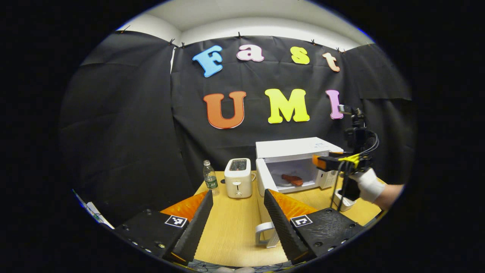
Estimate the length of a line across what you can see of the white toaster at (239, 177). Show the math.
True size: about 11.0 cm
Edges: (225, 179), (251, 177)
Size in pixels = sqrt((251 - 225)^2 + (179 - 177)^2) = 26 px
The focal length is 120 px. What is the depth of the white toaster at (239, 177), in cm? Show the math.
Depth = focal length * true size / size in pixels = 120 * 11.0 / 26 = 50.8 cm
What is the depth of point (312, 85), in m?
0.78
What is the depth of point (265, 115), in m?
0.83
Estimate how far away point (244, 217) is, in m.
0.38
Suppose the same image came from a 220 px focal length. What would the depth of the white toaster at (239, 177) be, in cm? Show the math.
Depth = focal length * true size / size in pixels = 220 * 11.0 / 26 = 93.1 cm
